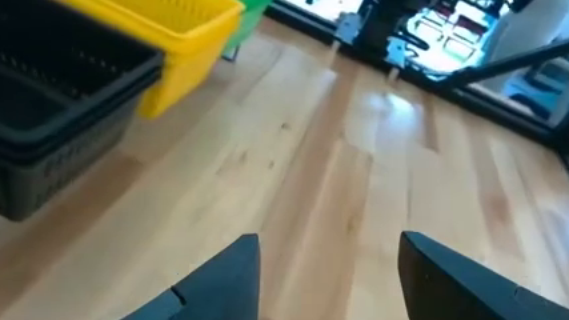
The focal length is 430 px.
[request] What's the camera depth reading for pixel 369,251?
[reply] I'd estimate 35.3 centimeters.
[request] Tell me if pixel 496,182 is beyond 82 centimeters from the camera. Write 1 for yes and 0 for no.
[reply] 0
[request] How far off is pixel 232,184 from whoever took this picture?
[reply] Looks like 35.9 centimeters.
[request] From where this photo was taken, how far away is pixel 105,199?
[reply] About 29.9 centimeters.
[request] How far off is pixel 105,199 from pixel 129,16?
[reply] roughly 12.3 centimeters
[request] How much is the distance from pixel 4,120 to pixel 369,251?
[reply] It's about 27.3 centimeters.
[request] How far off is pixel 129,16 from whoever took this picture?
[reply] Estimated at 26.1 centimeters.
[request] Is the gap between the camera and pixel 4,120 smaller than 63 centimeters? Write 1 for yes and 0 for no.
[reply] 1
